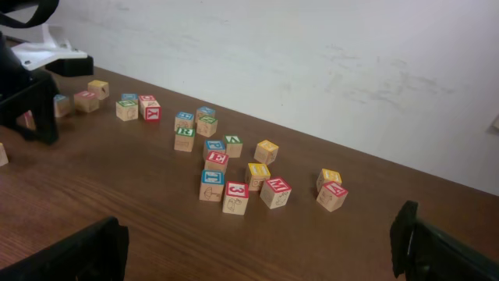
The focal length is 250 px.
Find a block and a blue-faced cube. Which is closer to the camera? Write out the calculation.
Block: pixel (236, 194), depth ~ 32.9 cm
Blue-faced cube: pixel (184, 118), depth ~ 48.6 cm
Comparison: 32.9 < 48.6
Answer: block
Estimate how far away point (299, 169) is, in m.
0.474
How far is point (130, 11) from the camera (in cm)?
62.8
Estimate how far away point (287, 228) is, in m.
0.337
